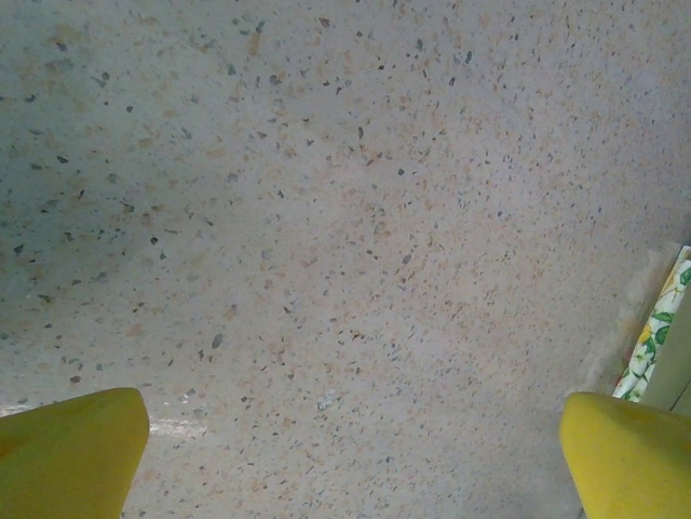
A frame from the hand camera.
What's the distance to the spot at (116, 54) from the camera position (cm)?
9.9

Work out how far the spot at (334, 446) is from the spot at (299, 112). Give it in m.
0.149

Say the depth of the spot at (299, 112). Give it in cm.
13.1

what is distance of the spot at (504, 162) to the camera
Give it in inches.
7.8

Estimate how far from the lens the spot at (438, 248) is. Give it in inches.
7.5

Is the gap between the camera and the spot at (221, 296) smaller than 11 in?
yes

